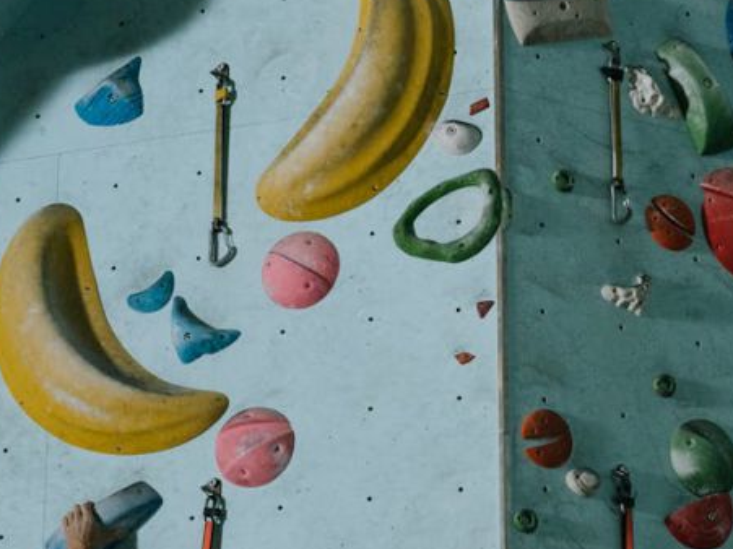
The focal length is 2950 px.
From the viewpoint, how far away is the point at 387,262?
7013 mm

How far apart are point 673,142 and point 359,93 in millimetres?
784

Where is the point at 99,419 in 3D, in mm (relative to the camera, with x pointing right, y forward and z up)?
(-657, 7267, -359)

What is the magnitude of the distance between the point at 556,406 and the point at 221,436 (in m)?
0.84

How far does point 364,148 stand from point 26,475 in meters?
1.21

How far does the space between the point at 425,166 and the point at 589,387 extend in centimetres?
66

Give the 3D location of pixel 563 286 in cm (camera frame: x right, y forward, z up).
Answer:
(46, 693, -3)

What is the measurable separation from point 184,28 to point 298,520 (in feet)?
4.45

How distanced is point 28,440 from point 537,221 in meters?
1.44

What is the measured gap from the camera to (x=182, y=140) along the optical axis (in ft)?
24.3

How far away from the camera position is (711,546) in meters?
7.00

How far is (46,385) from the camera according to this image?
737cm

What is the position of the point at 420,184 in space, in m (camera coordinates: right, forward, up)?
(0.13, 7.04, 0.22)

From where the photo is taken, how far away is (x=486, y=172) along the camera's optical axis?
692cm

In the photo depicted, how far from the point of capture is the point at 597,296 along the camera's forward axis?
6.98 metres

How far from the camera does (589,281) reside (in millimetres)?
6976

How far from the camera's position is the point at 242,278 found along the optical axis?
7.22 m

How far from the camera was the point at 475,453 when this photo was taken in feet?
22.2
